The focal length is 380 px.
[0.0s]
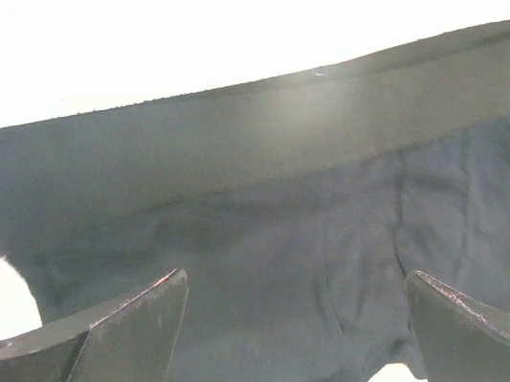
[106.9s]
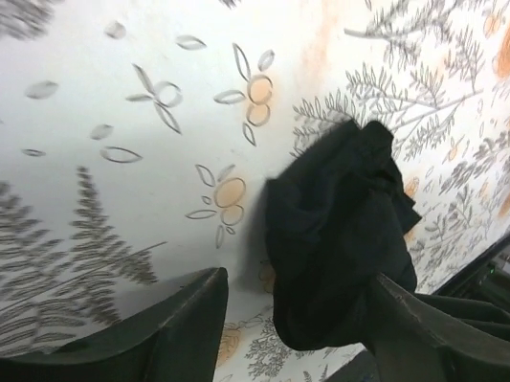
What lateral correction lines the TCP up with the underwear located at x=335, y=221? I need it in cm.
Right 1.5 centimeters.
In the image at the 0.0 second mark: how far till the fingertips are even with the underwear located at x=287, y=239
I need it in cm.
3.9 centimeters.
